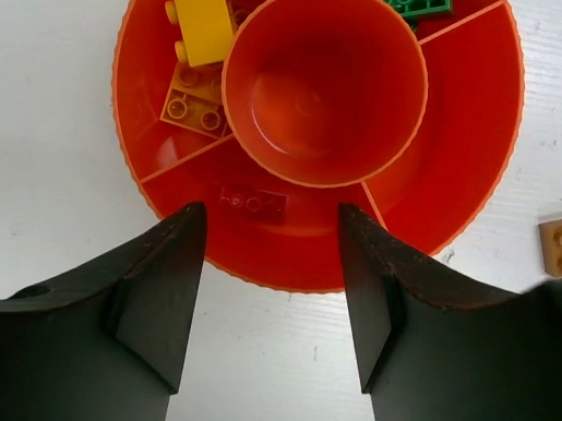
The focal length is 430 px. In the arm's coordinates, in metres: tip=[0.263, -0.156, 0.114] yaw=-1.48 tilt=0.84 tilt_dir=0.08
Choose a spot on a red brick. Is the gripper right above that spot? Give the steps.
Red brick: at (251, 202)
Going straight down, the gripper lands at: (272, 189)
Gap right in the picture: about -0.010 m
Gap up in the picture: about -0.006 m
Picture right, in the arm's axes = (cos(yaw), sin(yaw)) = (cos(-1.48), sin(-1.48)) = (0.091, -0.996)
Picture up, in the arm's axes = (-sin(yaw), cos(yaw)) = (0.996, 0.091)
Move = gap right * picture right + gap up * picture up = -0.010 * (0.091, -0.996) + (-0.006) * (0.996, 0.091) = (-0.007, 0.009) m
Goal = tip + move = (0.263, -0.156) + (-0.007, 0.009) = (0.256, -0.147) m
Distance to move = sqrt((-0.007)^2 + 0.009^2) = 0.011 m
Lined up (within 0.02 m)? 0.011 < 0.02, so yes
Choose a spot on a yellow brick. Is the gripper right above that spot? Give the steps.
Yellow brick: at (203, 14)
Going straight down, the gripper lands at: (272, 189)
Gap right in the picture: about -0.025 m
Gap up in the picture: about 0.072 m
Picture right, in the arm's axes = (cos(yaw), sin(yaw)) = (cos(-1.48), sin(-1.48)) = (0.091, -0.996)
Picture up, in the arm's axes = (-sin(yaw), cos(yaw)) = (0.996, 0.091)
Move = gap right * picture right + gap up * picture up = -0.025 * (0.091, -0.996) + 0.072 * (0.996, 0.091) = (0.069, 0.031) m
Goal = tip + move = (0.263, -0.156) + (0.069, 0.031) = (0.332, -0.125) m
Distance to move = sqrt(0.069^2 + 0.031^2) = 0.076 m
Lined up (within 0.02 m)? 0.076 >= 0.02, so no
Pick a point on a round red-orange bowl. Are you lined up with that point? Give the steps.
Round red-orange bowl: at (478, 116)
Going straight down, the gripper lands at: (272, 189)
Gap right in the picture: about 0.087 m
Gap up in the picture: about 0.034 m
Picture right, in the arm's axes = (cos(yaw), sin(yaw)) = (cos(-1.48), sin(-1.48)) = (0.091, -0.996)
Picture up, in the arm's axes = (-sin(yaw), cos(yaw)) = (0.996, 0.091)
Move = gap right * picture right + gap up * picture up = 0.087 * (0.091, -0.996) + 0.034 * (0.996, 0.091) = (0.042, -0.084) m
Goal = tip + move = (0.263, -0.156) + (0.042, -0.084) = (0.305, -0.240) m
Distance to move = sqrt(0.042^2 + (-0.084)^2) = 0.094 m
Lined up (within 0.02 m)? 0.094 >= 0.02, so no
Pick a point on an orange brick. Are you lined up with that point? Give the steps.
Orange brick: at (194, 107)
Going straight down, the gripper lands at: (272, 189)
Gap right in the picture: about -0.035 m
Gap up in the picture: about 0.040 m
Picture right, in the arm's axes = (cos(yaw), sin(yaw)) = (cos(-1.48), sin(-1.48)) = (0.091, -0.996)
Picture up, in the arm's axes = (-sin(yaw), cos(yaw)) = (0.996, 0.091)
Move = gap right * picture right + gap up * picture up = -0.035 * (0.091, -0.996) + 0.040 * (0.996, 0.091) = (0.037, 0.038) m
Goal = tip + move = (0.263, -0.156) + (0.037, 0.038) = (0.300, -0.118) m
Distance to move = sqrt(0.037^2 + 0.038^2) = 0.053 m
Lined up (within 0.02 m)? 0.053 >= 0.02, so no
